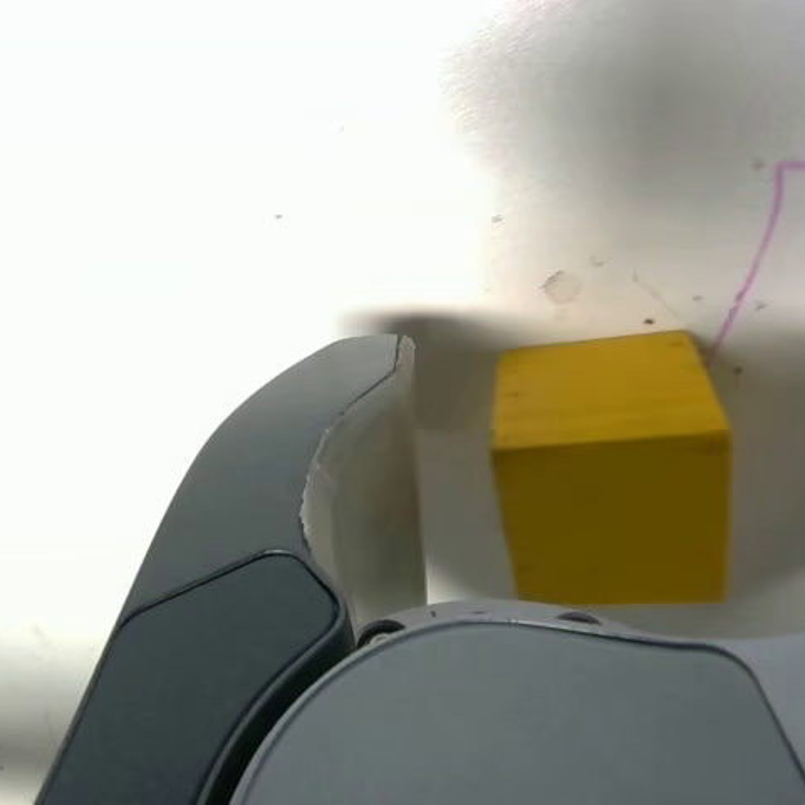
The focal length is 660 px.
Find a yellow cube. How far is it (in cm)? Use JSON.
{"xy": [611, 462], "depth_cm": 11.2}
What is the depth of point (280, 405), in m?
0.097
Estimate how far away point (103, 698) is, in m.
0.062
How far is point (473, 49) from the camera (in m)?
0.118
